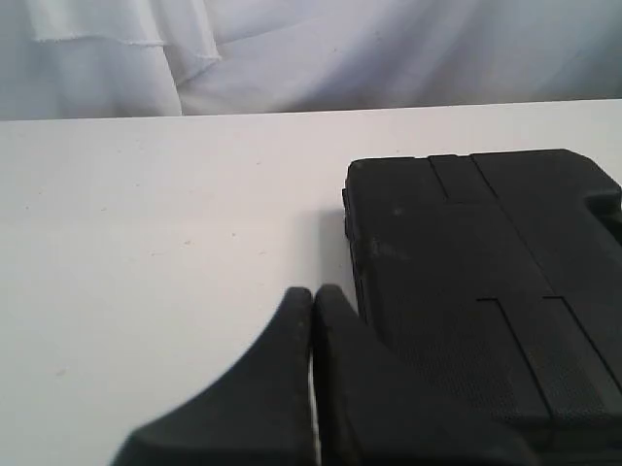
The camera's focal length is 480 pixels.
Q: More than 40 centimetres between the camera and the case at column 487, row 291? True or false?
A: false
Q: Between point column 407, row 91 and the case at column 487, row 291, what's the distance in centimeters? A rough figure will do.
A: 65
Q: Can you estimate how far point column 362, row 64 is from point column 15, row 16 in centimeters? A rough figure will do.
A: 57
